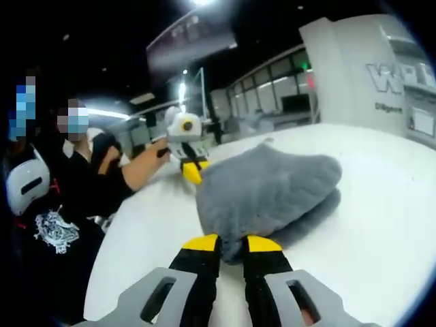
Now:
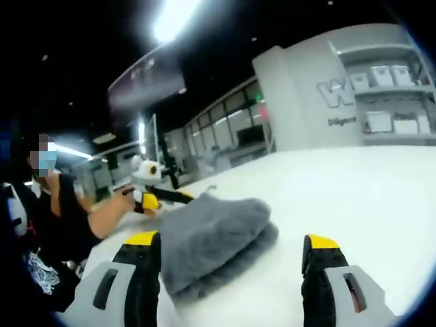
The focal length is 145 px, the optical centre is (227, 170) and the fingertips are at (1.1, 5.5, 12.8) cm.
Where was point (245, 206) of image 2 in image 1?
[319, 162]
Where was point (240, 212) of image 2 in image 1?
[313, 168]
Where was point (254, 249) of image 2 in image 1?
[317, 212]
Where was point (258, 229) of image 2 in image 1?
[327, 192]
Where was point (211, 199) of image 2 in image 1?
[272, 151]
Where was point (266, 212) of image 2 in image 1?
[339, 174]
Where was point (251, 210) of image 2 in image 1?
[325, 168]
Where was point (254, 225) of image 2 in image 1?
[326, 186]
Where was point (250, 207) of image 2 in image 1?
[324, 164]
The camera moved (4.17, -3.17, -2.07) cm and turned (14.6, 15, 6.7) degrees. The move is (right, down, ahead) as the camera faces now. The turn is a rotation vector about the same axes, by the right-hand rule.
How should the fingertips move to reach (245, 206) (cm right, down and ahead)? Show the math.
Match in image 1: (319, 162)
Lens distortion: too large to triangulate
Depth ≈ 17.5 cm
Right of the camera = (x - centre x) × depth / focal length = (245 - 227) × 17.5 / 145 = 2.2 cm
Down from the camera = (y - centre y) × depth / focal length = (206 - 170) × 17.5 / 145 = 4.3 cm
Offset = (right, down, depth) - fingertips = (2.2, 4.3, 17.5) - (1.1, 5.5, 12.8) = (1.1, -1.2, 4.7) cm
If I closed now, would that point be between the fingertips? no
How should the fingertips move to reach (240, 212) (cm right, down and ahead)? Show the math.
Match in image 1: (313, 168)
Lens distortion: too large to triangulate
Depth ≈ 16.9 cm
Right of the camera ≈ 1.6 cm
Down from the camera ≈ 5.1 cm
Offset = (right, down, depth) - fingertips = (1.6, 5.1, 16.9) - (1.1, 5.5, 12.8) = (0.5, -0.4, 4.1) cm
If I closed now, would that point be between the fingertips? no
